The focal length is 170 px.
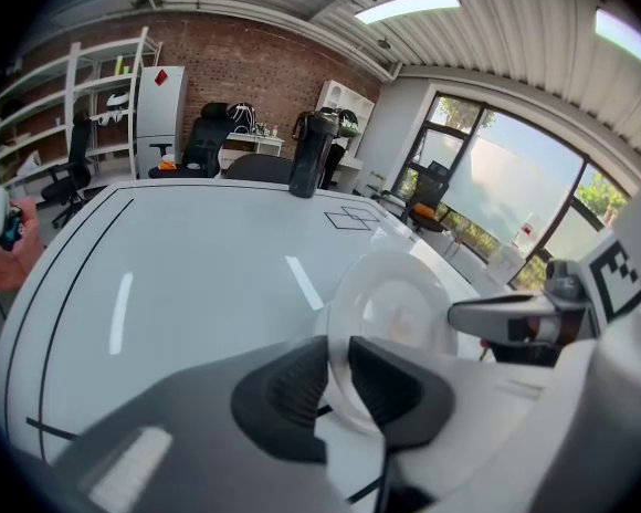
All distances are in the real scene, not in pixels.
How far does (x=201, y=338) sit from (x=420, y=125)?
364.5cm

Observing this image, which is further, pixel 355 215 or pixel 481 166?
pixel 481 166

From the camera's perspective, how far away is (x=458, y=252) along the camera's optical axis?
200.1cm

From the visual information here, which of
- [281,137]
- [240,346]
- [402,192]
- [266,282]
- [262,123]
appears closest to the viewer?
[240,346]

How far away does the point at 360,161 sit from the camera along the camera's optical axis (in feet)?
9.762

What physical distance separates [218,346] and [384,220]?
456 millimetres

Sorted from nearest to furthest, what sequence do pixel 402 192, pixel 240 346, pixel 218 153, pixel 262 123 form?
pixel 240 346
pixel 218 153
pixel 262 123
pixel 402 192

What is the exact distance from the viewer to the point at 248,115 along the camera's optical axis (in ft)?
5.558

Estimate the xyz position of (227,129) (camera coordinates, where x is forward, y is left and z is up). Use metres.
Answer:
(1.334, 0.966, 1.256)

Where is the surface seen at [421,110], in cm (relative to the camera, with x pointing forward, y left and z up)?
(194.8, -165.0, 250.5)

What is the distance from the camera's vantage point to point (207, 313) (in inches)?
5.39

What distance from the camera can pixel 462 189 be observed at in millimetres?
1941

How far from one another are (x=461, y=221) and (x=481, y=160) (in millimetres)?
1009

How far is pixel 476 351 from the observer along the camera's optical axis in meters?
0.188

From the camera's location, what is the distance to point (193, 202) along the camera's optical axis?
0.261 metres

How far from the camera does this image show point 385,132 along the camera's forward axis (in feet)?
8.367

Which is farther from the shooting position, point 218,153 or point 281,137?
point 281,137

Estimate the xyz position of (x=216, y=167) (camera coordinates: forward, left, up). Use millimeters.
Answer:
(1394, 1037, 858)

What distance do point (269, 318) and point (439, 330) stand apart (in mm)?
177

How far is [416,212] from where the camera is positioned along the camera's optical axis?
197.3 cm

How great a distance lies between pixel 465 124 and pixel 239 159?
325.0 cm

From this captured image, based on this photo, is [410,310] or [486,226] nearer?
[410,310]

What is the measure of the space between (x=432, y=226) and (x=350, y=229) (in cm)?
202.7
